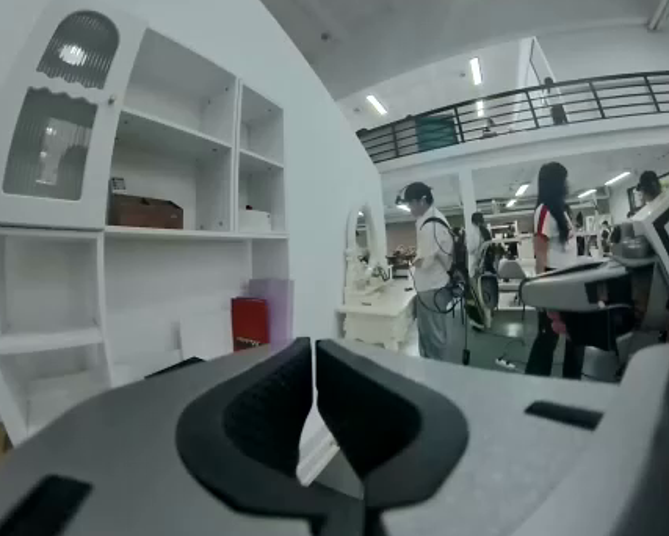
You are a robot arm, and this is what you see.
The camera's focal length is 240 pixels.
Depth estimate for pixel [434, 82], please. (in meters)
4.08 meters.
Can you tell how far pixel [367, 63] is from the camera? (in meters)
3.94 meters.
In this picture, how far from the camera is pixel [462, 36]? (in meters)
3.02 meters.
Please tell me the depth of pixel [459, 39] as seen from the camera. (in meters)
3.08 meters.
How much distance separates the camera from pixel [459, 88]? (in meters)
4.03 meters.
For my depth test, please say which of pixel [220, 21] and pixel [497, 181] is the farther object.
Pixel [497, 181].
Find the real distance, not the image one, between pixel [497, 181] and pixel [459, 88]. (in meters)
2.27 meters.
